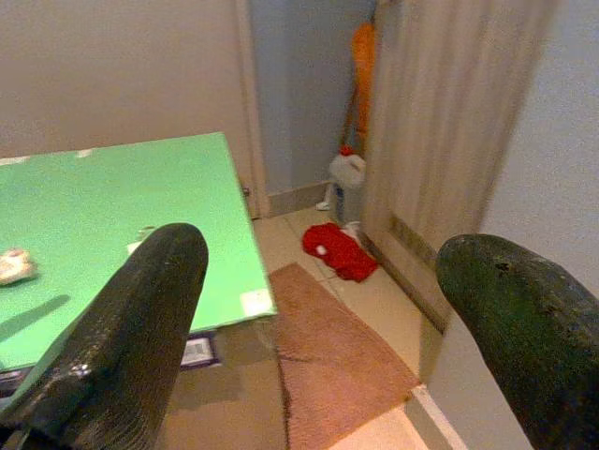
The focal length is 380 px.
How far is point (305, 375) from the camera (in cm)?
86.4
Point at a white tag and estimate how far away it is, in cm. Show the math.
Location: (256, 302)
Edges: (242, 305), (271, 299)
Span in pixels = sqrt((271 - 242)**2 + (305 - 299)**2) = 30 px
Real span ~ 2.6 cm
Distance = focal length * real span / span in pixels = 380 * 2.6 / 30 = 32.9 cm
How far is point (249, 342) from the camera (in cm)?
36.2
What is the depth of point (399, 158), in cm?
88.6
